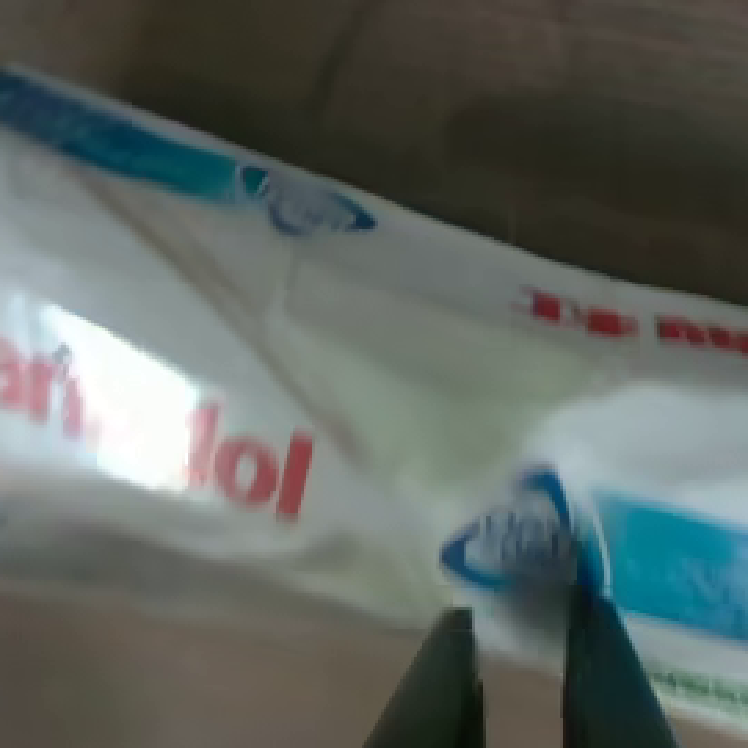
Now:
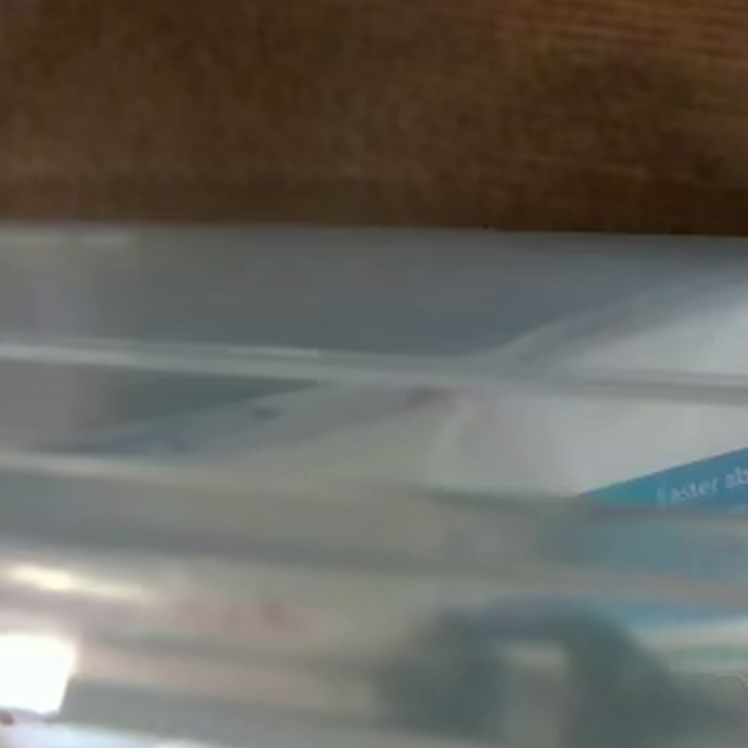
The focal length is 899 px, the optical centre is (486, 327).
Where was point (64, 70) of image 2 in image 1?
out of view
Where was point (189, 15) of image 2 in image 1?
out of view
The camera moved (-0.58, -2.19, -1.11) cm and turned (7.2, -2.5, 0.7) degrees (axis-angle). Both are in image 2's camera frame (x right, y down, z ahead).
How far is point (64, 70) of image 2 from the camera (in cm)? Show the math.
Same point in image 1: out of view, so can't triangulate
Depth by eye ≈ 13.1 cm
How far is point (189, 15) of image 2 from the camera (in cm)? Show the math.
Same point in image 1: out of view, so can't triangulate
Depth by eye ≈ 12.5 cm
